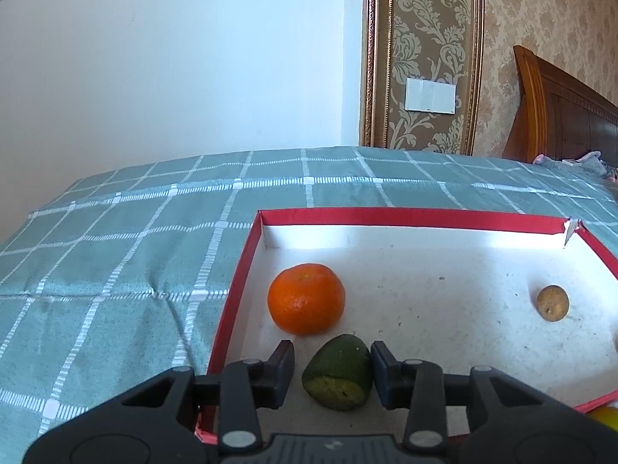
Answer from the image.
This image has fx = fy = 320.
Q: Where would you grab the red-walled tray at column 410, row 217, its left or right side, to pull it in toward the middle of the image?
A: left
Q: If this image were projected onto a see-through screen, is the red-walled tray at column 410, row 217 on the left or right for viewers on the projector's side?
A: right
